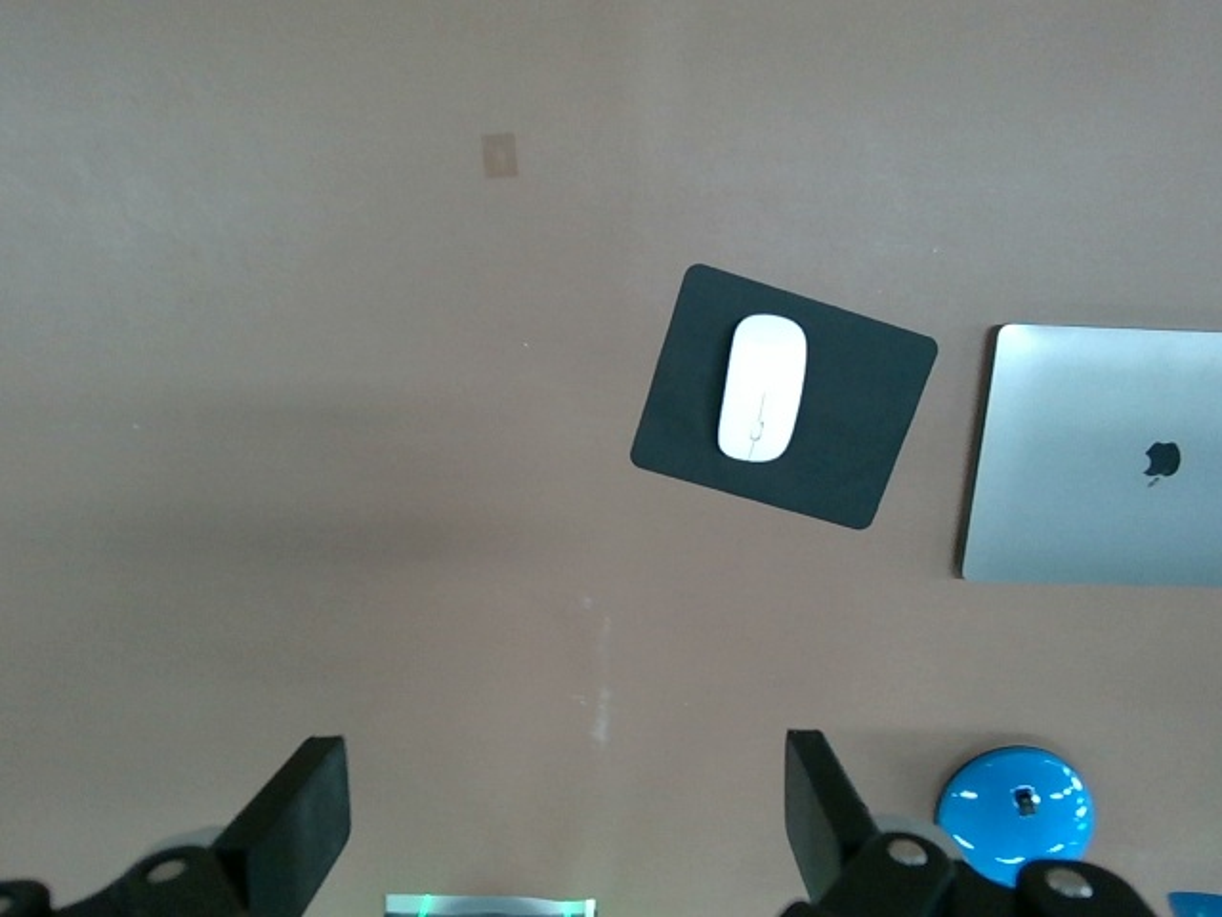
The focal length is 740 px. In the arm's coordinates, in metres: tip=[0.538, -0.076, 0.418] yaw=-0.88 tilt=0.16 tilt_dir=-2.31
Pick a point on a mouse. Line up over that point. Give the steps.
Mouse: pixel (766, 373)
Going straight down, the gripper lands at: (590, 411)
Gap right in the image ≈ 0.133 m
Gap up in the image ≈ 0.030 m
Image right, in the arm's axes = (cos(yaw), sin(yaw)) = (cos(-0.88), sin(-0.88)) = (0.637, -0.771)
Image up, in the arm's axes = (-sin(yaw), cos(yaw)) = (0.771, 0.637)
Move = gap right · image right + gap up · image up = 0.133 · (0.637, -0.771) + 0.030 · (0.771, 0.637) = (0.108, -0.083) m
Target = tip + move = (0.538, -0.076) + (0.108, -0.083) = (0.646, -0.159) m
Length of the move = √(0.108² + (-0.083)²) = 0.136 m
Already lined up (within 0.02 m)? 0.136 ≥ 0.02, so no
